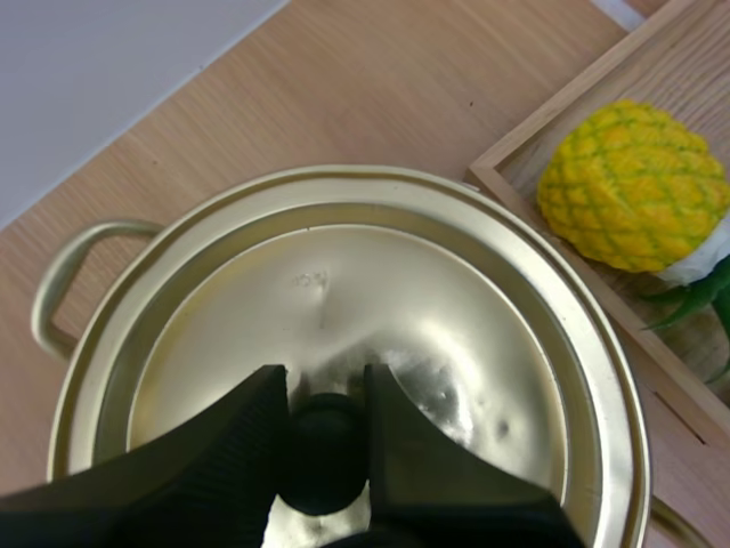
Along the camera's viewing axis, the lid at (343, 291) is 142 mm out.
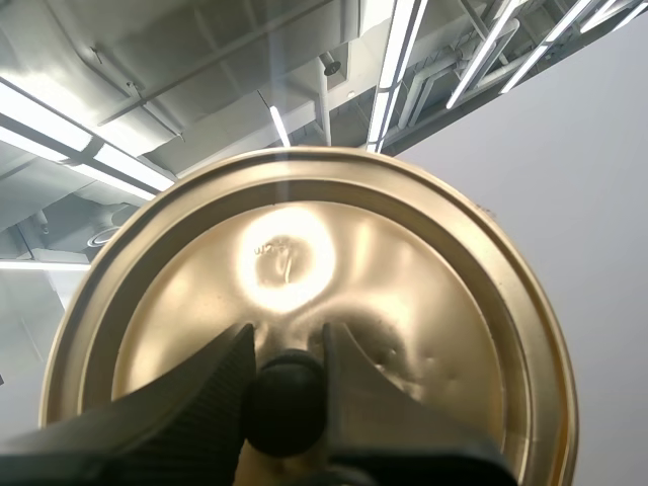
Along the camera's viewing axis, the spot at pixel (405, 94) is 3632 mm out.
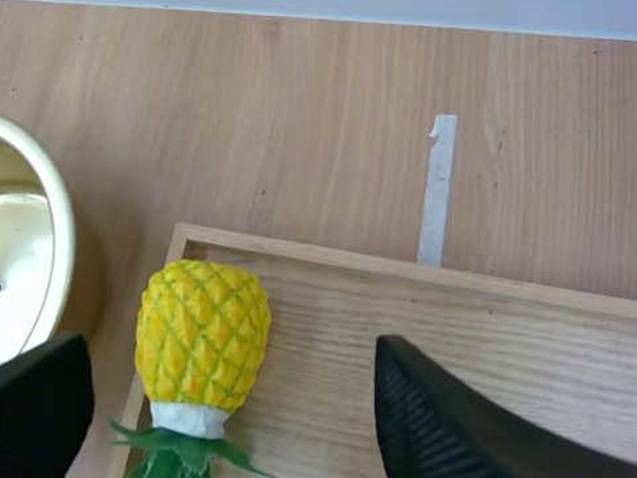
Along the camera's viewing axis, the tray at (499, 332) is 247 mm out.
